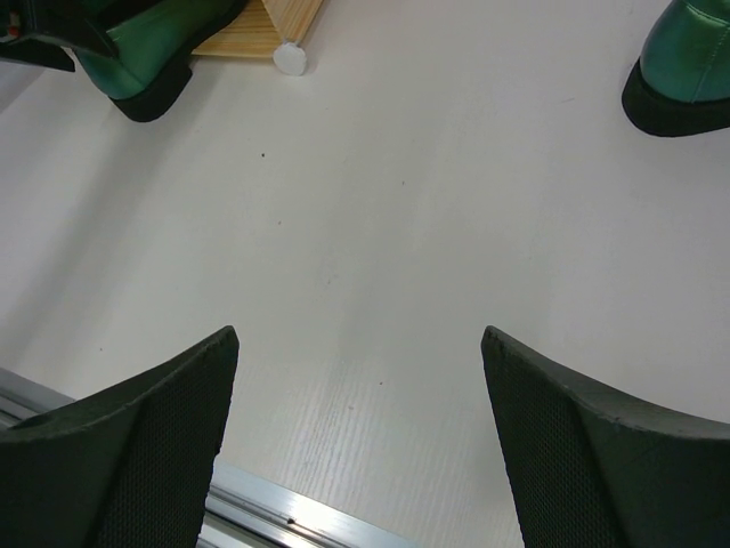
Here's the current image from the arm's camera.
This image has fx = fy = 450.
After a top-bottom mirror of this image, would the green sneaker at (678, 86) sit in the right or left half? right
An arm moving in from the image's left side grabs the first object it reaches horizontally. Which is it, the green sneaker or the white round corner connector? the white round corner connector
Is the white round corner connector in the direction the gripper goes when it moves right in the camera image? no
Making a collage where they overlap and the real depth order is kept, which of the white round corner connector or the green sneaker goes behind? the white round corner connector
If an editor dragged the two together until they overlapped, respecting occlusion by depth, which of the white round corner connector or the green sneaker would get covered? the white round corner connector
